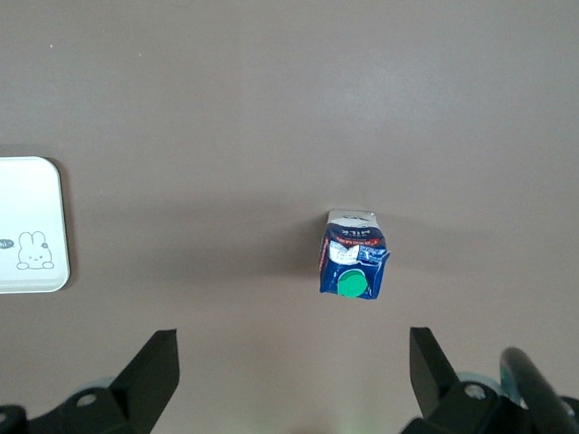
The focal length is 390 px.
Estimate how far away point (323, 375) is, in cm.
67.0
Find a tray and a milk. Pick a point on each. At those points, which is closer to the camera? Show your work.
Tray: pixel (23, 222), depth ≈ 62.7 cm
Milk: pixel (353, 267), depth ≈ 43.2 cm
Comparison: 43.2 < 62.7
Answer: milk
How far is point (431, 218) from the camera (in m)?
0.632
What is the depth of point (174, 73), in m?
0.600
